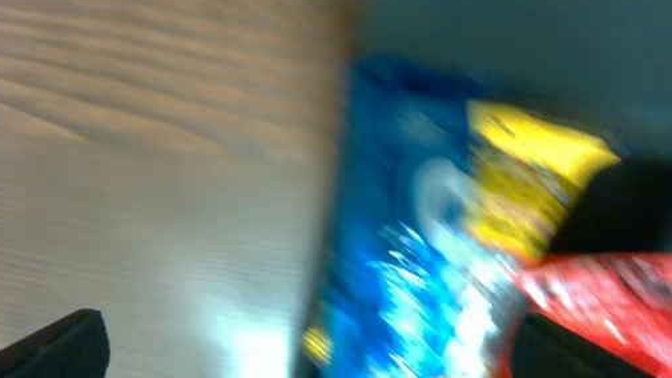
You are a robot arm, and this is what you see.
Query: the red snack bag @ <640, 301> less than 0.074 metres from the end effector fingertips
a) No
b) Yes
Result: a
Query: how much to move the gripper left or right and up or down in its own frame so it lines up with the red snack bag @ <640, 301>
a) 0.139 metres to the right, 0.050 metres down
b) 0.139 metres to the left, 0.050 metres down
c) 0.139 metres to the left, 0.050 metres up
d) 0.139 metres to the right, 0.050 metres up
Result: a
